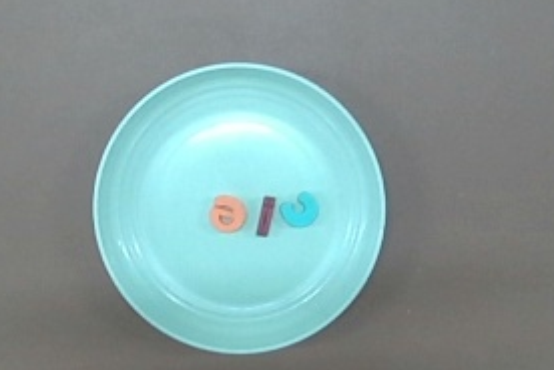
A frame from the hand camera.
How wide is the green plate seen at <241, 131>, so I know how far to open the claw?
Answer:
0.195 m.
